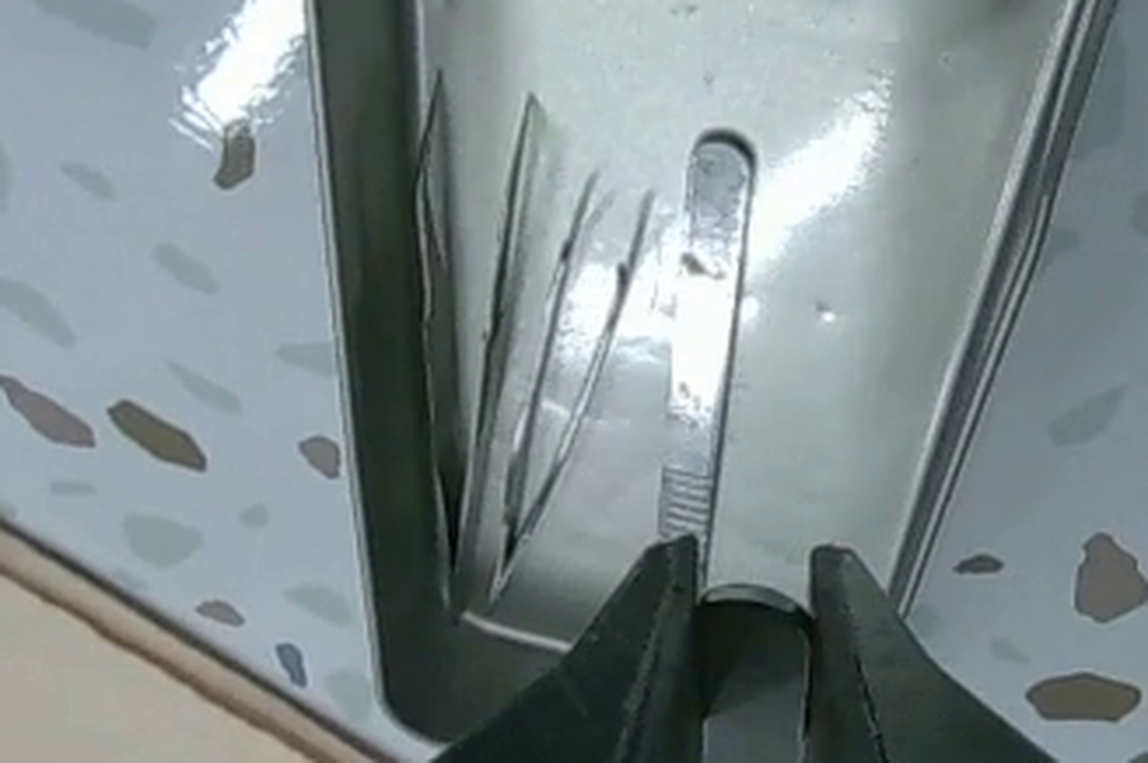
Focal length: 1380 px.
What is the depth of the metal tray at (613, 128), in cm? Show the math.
Real span ≈ 9.6 cm
Endpoints: (324, 154), (1084, 87)
Span in pixels = √((1084 − 324)² + (154 − 87)²) = 763 px
Distance = focal length × real span ÷ span in pixels = 1380 × 9.6 ÷ 763 = 17.4 cm
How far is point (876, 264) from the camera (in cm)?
20.0
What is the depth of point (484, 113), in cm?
19.4
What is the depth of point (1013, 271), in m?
0.196
